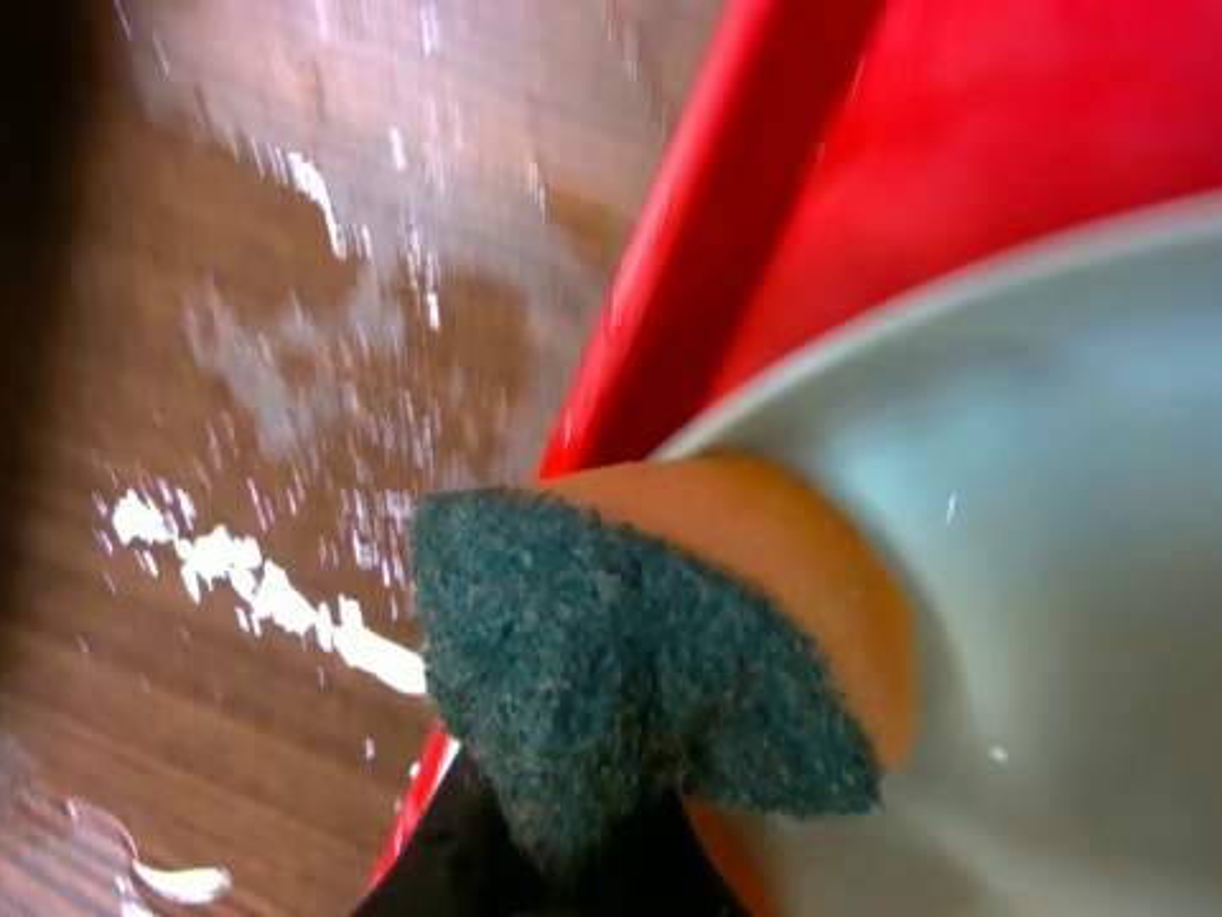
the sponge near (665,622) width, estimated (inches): 1.3
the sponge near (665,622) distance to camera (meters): 0.075
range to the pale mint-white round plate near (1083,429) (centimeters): 9.0
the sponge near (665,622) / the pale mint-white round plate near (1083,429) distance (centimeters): 5.3
